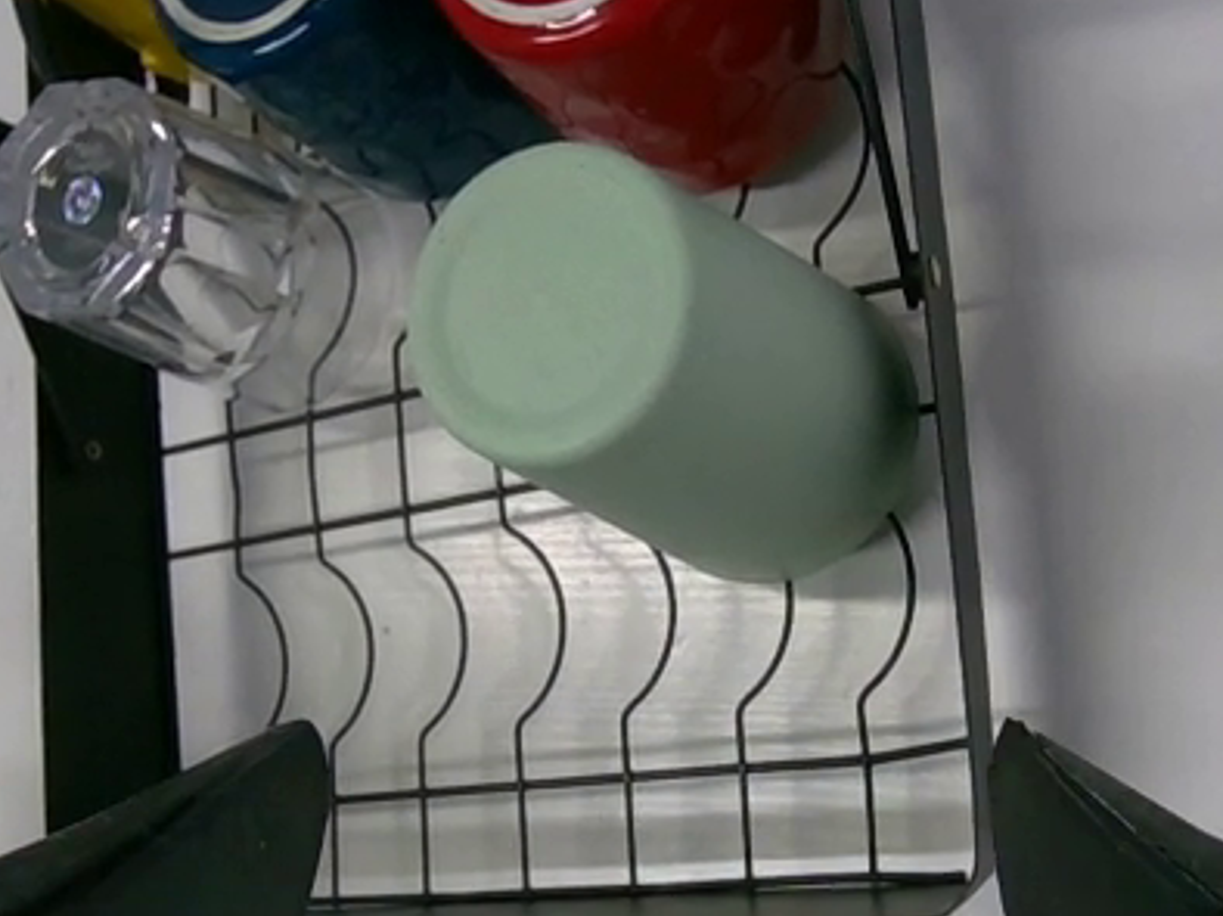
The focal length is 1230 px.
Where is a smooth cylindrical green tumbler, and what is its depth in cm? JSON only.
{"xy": [619, 346], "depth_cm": 21.6}
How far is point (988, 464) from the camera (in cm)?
34.2
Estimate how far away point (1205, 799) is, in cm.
31.7
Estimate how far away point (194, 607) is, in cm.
43.7
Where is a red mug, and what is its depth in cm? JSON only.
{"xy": [659, 4], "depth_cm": 27.0}
